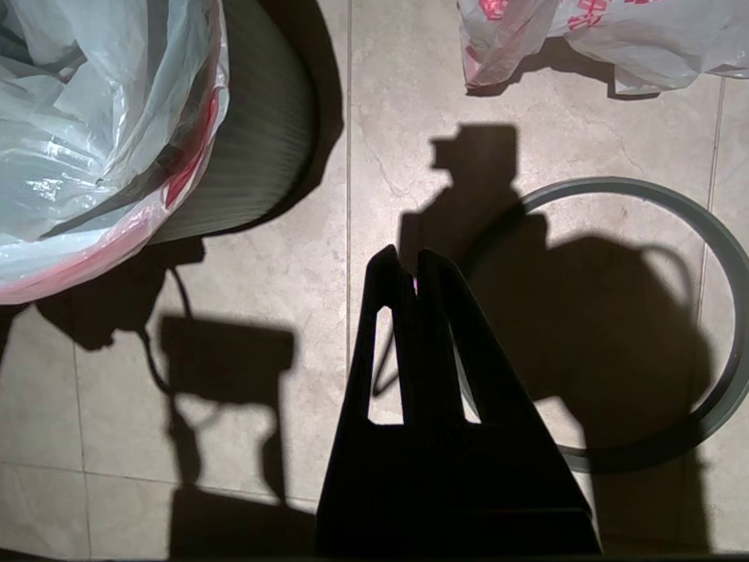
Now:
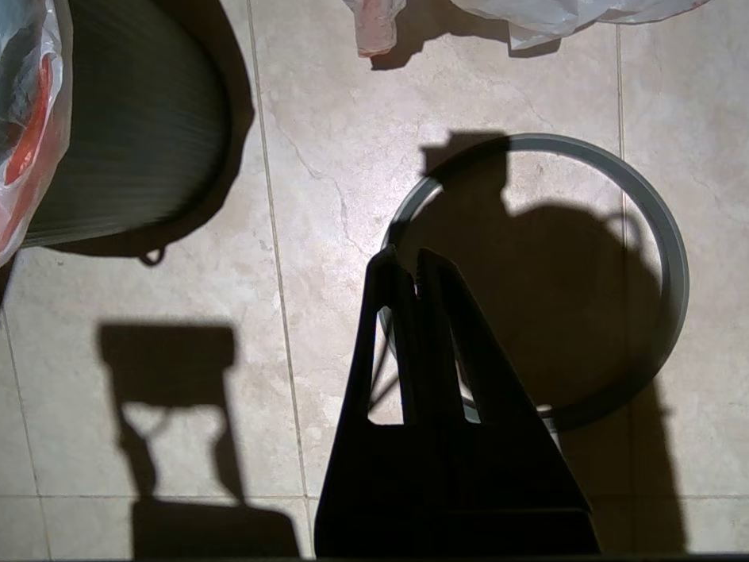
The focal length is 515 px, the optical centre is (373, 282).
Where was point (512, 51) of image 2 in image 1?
[613, 93]
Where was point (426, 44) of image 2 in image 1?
[524, 75]
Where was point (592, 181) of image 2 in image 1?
[675, 230]
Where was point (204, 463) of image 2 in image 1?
[250, 460]
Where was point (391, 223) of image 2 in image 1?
[467, 249]
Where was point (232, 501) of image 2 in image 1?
[274, 500]
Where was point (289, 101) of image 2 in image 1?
[379, 117]
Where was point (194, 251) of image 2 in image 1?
[266, 253]
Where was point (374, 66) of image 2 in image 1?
[469, 91]
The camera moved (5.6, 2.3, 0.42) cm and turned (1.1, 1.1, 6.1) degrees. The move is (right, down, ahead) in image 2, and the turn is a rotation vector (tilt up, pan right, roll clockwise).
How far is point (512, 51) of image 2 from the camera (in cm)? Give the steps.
In image 1: (613, 93)
Lens distortion: small
With the camera's turn undone = (613, 93) rotated by (-1.1, -1.1, -6.1) degrees = (579, 82)
Shift in x = 579 - 512 = 67 px
Pixels from centre = 579 - 373 = 206 px
Depth = (focal length × move right - pixels from centre × move ahead) / shift = (515 × 5.6 - 206 × 0.42) / 67 = (2884 - 86.52) / 67 = 2797.48 / 67 = 41.8 cm
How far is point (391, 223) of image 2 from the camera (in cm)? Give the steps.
In image 1: (467, 249)
Lens distortion: small
With the camera's turn undone = (467, 249) rotated by (-1.1, -1.1, -6.1) degrees = (453, 250)
Shift in x = 453 - 391 = 62 px
Pixels from centre = 453 - 373 = 80 px
Depth = (focal length × move right - pixels from centre × move ahead) / shift = (515 × 5.6 - 80 × 0.42) / 62 = (2884 - 33.6) / 62 = 2850.4 / 62 = 46.0 cm
